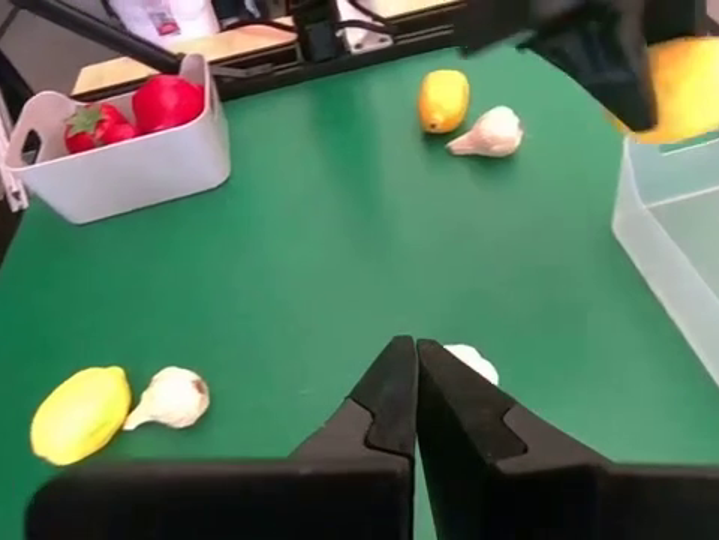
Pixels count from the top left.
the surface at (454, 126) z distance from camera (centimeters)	47.9
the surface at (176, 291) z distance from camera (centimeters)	43.0
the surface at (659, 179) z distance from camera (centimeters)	37.5
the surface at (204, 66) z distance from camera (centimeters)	50.5
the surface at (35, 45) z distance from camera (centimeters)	279.7
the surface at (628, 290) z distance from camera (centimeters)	35.3
